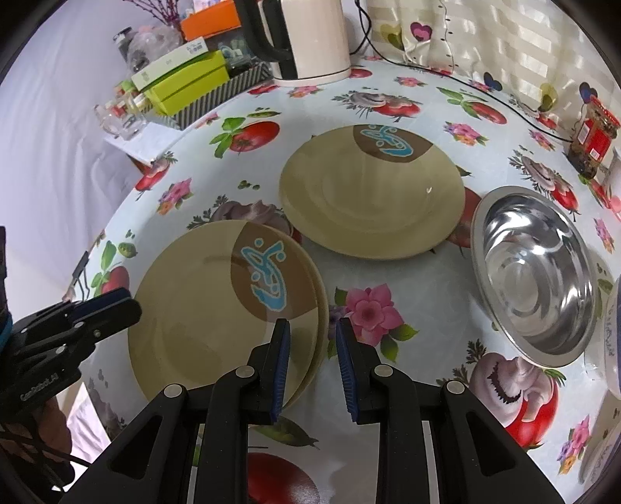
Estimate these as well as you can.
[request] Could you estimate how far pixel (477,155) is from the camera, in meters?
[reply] 0.19 m
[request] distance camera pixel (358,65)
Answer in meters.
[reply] 0.35 m
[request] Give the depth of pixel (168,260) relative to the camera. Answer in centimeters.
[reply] 16 cm
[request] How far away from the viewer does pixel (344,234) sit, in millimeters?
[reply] 160 mm
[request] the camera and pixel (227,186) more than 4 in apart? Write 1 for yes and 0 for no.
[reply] 1
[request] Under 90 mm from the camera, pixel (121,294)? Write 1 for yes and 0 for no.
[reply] 0
